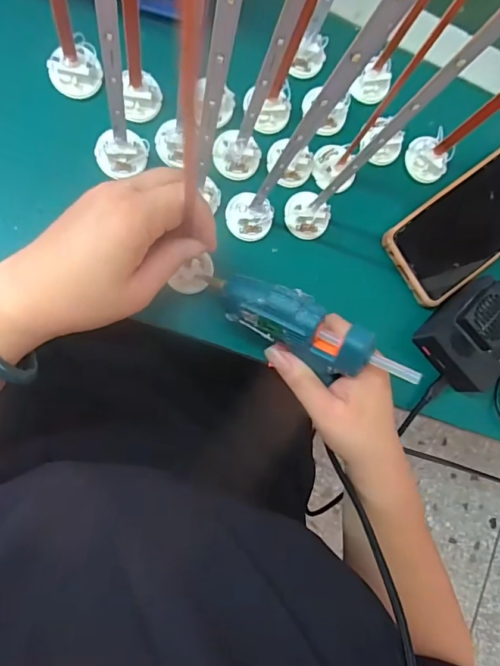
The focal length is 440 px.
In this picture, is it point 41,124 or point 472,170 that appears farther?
point 472,170

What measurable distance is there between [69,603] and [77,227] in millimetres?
189

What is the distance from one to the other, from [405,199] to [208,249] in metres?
0.216

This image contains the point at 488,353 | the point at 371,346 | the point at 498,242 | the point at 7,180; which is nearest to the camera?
the point at 371,346

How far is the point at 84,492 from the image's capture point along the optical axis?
0.695ft

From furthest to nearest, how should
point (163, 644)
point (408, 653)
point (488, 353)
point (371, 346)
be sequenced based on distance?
point (488, 353)
point (371, 346)
point (408, 653)
point (163, 644)

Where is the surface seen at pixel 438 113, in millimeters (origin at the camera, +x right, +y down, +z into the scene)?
(170, -193, 450)

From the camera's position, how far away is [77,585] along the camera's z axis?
6.80 inches

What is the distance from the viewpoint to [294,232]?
400 mm

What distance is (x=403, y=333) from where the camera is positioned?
1.360 feet

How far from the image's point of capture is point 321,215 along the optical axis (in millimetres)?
393

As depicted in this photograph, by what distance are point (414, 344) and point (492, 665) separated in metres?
1.312

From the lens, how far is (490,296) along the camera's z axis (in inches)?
15.25

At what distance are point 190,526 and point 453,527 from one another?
1.205 metres

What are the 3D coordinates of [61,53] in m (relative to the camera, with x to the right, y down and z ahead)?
(-0.141, -0.202, 0.357)

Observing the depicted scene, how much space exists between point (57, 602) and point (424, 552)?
28.2 cm

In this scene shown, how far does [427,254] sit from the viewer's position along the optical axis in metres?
0.412

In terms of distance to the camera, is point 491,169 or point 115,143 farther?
point 491,169

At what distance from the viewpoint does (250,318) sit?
32.4 cm

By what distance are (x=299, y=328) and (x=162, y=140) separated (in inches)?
7.77

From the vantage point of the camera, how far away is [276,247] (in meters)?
0.397

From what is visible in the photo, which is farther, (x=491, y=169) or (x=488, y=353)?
(x=491, y=169)

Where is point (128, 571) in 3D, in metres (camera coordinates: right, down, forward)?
(-0.056, 0.109, 0.186)
